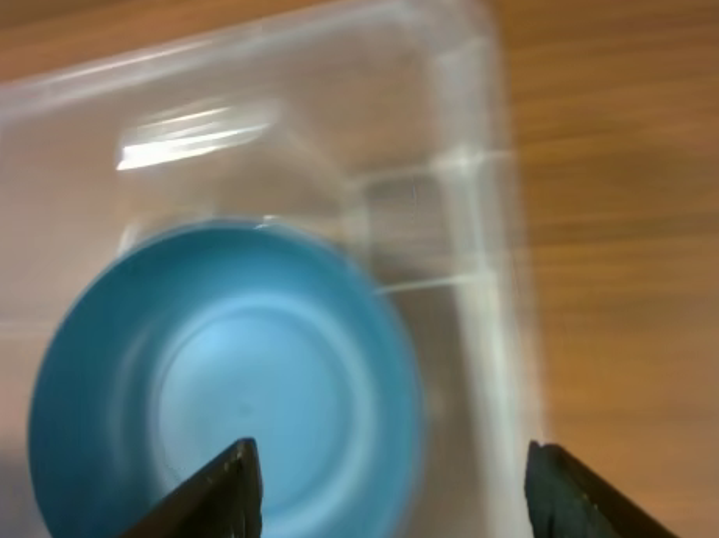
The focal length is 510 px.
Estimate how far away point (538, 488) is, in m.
0.089
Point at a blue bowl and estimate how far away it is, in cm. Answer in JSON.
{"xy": [225, 387], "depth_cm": 31.3}
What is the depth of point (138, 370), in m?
0.303
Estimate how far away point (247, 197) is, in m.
0.345
